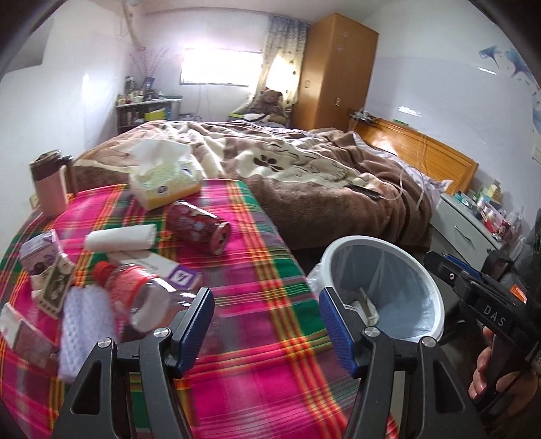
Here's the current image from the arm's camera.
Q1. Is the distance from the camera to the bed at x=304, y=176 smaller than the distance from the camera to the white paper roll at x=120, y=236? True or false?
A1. False.

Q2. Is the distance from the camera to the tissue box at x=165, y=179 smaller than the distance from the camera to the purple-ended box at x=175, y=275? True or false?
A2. False.

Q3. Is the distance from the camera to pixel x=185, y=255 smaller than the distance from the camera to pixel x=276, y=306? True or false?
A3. False.

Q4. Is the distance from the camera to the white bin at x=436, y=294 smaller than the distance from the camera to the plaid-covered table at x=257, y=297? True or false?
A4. False.

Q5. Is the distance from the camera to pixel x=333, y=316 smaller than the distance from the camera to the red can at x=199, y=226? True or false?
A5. True.

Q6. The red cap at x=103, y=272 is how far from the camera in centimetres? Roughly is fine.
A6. 17 centimetres.

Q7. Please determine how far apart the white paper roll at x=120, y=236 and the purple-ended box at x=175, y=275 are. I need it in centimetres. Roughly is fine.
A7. 9 centimetres.

